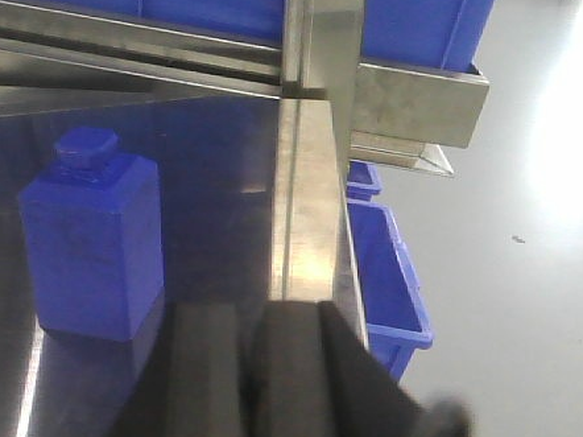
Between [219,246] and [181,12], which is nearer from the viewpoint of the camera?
[219,246]

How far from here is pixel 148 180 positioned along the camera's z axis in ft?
0.919

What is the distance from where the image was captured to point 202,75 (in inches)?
22.21

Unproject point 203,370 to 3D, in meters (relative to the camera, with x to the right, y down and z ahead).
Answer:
(-0.013, 0.022, 0.095)

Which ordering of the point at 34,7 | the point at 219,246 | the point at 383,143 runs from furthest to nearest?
the point at 383,143, the point at 34,7, the point at 219,246

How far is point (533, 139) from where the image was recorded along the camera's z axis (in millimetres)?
2499

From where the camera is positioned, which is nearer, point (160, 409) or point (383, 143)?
point (160, 409)

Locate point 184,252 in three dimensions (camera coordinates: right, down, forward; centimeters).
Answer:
(-5.6, 1.8, 33.9)

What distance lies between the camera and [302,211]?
38.8 cm

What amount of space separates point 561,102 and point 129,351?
285.7 centimetres

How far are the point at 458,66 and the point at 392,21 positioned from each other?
0.260ft

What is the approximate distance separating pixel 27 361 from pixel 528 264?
1737mm

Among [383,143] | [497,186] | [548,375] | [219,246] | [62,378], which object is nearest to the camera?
[62,378]

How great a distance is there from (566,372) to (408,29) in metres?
1.135

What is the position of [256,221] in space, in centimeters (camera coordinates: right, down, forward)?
(-2.0, 0.2, 37.4)

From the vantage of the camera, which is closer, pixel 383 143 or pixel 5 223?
pixel 5 223

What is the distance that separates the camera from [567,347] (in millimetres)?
1572

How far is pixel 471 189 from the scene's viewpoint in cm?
216.9

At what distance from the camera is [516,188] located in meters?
2.190

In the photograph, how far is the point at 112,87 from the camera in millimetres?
545

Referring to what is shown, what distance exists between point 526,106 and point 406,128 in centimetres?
232.8

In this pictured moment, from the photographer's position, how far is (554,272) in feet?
5.958

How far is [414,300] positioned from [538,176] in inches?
54.66
